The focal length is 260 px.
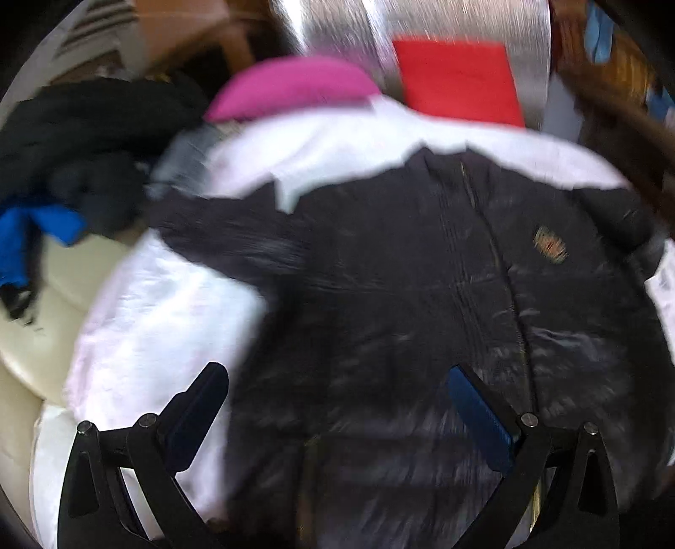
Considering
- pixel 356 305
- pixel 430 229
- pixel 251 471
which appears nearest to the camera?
pixel 251 471

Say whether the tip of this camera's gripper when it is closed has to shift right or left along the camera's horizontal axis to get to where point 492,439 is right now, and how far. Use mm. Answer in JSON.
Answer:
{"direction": "right", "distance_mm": 54}

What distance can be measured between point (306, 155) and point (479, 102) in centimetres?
55.2

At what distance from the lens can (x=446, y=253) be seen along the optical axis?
260mm

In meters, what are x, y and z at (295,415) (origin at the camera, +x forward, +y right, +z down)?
(0.183, -0.030, 0.097)

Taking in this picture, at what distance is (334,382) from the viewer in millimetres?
193

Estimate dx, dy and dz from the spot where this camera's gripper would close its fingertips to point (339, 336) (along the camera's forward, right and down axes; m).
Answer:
(0.088, 0.005, 0.005)

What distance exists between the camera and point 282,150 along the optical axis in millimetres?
488

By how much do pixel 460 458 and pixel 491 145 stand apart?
1.869ft

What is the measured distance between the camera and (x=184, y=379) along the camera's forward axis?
0.804 ft

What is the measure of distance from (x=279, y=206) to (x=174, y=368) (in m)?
0.237

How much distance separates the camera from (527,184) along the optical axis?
300 millimetres

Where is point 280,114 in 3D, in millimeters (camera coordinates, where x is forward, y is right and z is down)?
(480, -122, -398)

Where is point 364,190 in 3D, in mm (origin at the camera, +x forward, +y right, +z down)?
(345, 43, -141)

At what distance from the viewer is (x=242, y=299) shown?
0.283 metres

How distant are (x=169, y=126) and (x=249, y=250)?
1.455ft

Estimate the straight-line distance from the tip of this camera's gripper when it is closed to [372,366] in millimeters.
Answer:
76

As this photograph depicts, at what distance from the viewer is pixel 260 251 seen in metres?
0.260

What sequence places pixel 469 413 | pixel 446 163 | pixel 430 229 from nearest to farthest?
pixel 469 413 < pixel 430 229 < pixel 446 163

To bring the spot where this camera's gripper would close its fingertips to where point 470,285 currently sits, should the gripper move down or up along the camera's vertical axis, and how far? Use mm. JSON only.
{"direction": "up", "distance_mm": 39}

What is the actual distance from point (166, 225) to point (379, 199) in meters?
0.407

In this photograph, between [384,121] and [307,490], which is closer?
[307,490]

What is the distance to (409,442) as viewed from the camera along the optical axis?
154 millimetres

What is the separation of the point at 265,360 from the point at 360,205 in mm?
226

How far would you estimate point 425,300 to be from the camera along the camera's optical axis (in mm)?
230

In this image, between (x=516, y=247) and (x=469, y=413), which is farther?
(x=516, y=247)

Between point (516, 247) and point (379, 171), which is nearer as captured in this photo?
point (516, 247)
